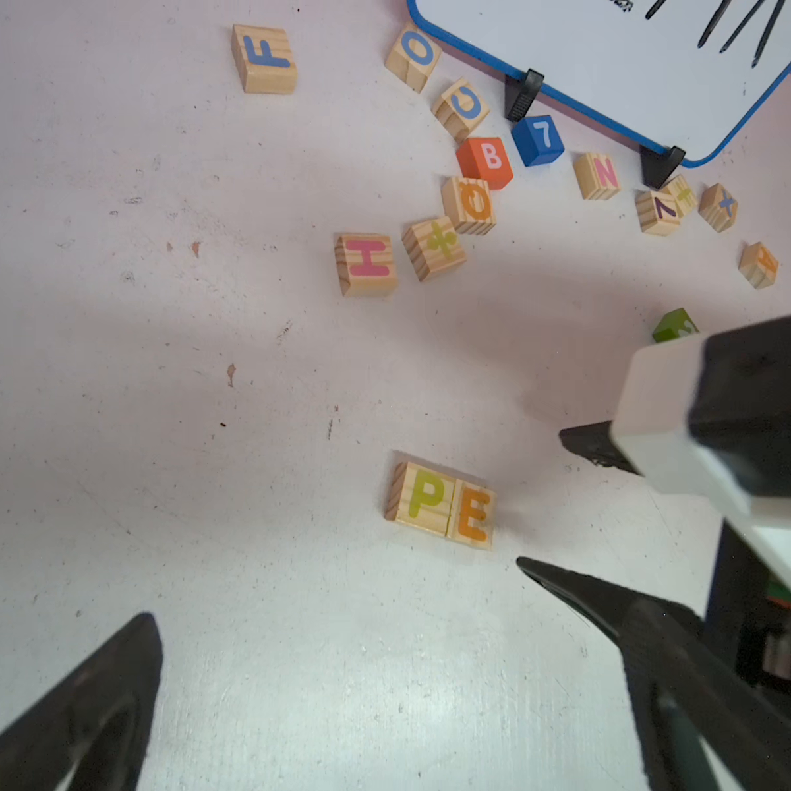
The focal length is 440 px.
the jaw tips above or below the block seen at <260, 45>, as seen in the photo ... Below
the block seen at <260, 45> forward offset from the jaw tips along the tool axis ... 9.4 inches
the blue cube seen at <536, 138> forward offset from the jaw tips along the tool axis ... 11.9 inches
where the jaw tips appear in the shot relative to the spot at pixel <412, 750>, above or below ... Above
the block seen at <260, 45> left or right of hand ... Left
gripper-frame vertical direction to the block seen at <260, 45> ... Up
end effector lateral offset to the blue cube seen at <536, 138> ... 4.7 inches right
